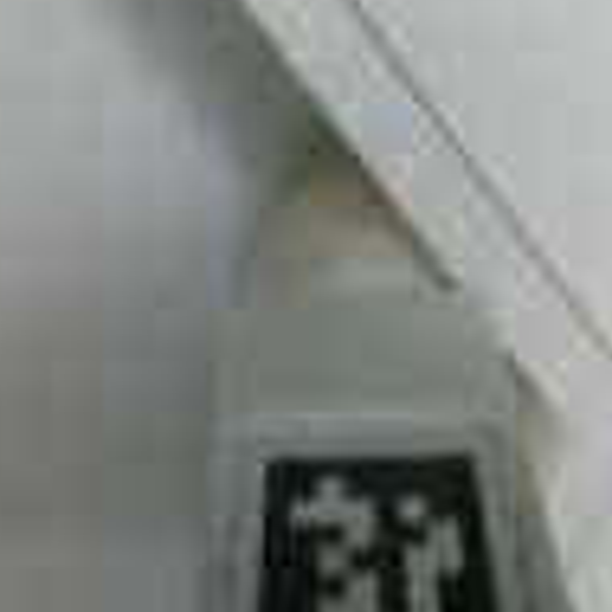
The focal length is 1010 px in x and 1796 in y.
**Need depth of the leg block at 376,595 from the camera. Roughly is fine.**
8 cm

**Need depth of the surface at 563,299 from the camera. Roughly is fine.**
12 cm

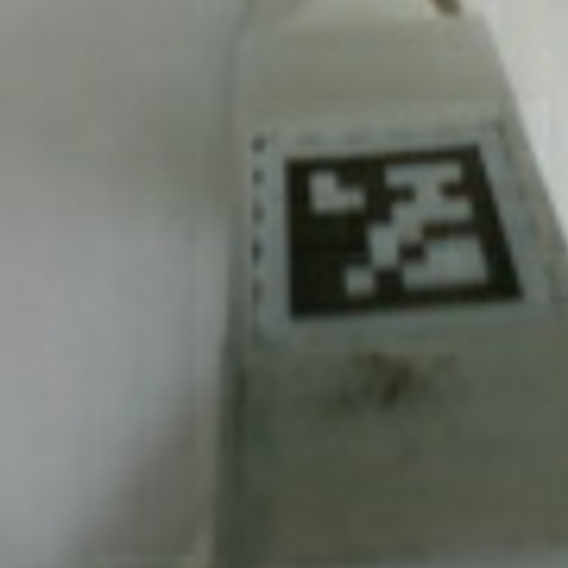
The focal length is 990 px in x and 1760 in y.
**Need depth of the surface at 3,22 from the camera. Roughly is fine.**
15 cm

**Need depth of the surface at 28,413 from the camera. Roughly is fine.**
17 cm

